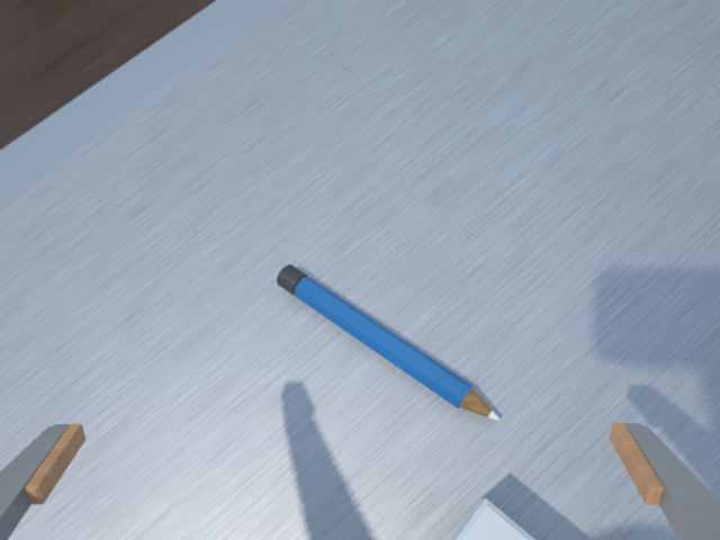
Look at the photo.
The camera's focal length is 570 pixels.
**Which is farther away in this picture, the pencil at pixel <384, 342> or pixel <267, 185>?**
pixel <267, 185>

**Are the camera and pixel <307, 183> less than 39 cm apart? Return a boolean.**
True

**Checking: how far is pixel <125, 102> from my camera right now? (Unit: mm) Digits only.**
259

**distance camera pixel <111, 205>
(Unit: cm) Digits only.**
23.5

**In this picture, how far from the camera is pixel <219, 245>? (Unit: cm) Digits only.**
22.0

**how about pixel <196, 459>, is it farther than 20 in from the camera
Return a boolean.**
False

